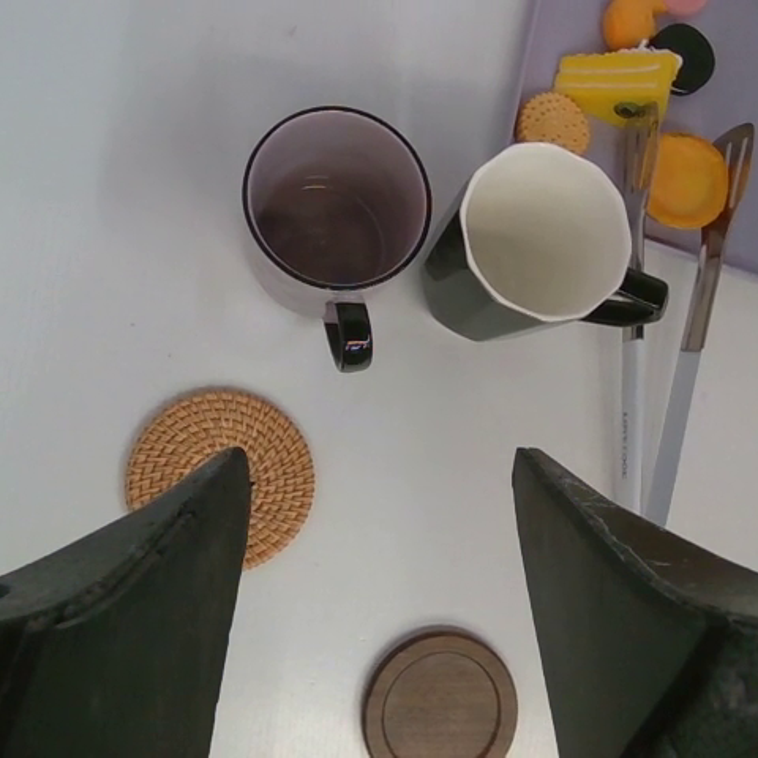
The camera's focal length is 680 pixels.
Input: Tell me the x, y and z of the mauve mug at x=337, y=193 as seen from the camera, in mm, with x right, y down, z forward.
Output: (-30, -109, 393)
